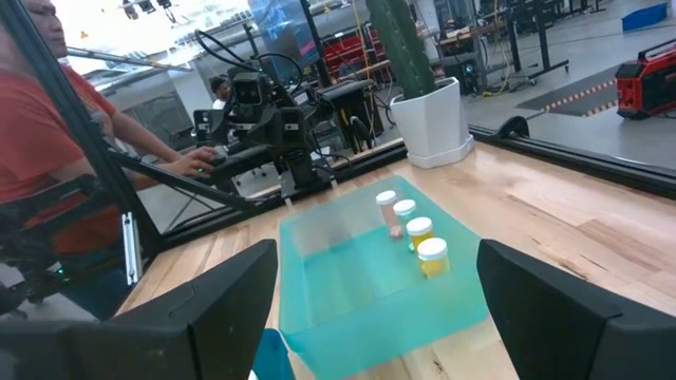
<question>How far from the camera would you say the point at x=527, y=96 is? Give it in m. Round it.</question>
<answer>3.8</answer>
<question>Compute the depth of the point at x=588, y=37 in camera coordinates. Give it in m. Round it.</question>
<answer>4.9</answer>
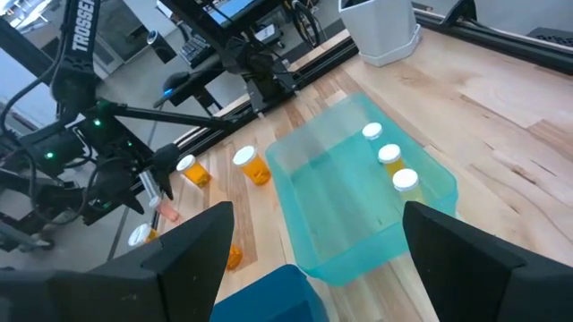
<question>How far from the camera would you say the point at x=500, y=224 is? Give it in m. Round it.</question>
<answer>0.3</answer>
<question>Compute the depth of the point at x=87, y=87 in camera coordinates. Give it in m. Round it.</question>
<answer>0.5</answer>
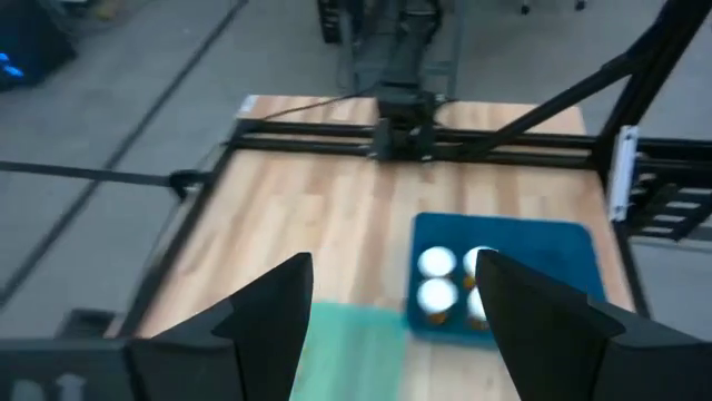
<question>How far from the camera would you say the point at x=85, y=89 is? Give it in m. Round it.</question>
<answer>2.6</answer>
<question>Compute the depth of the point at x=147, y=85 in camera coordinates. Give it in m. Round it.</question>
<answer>2.6</answer>
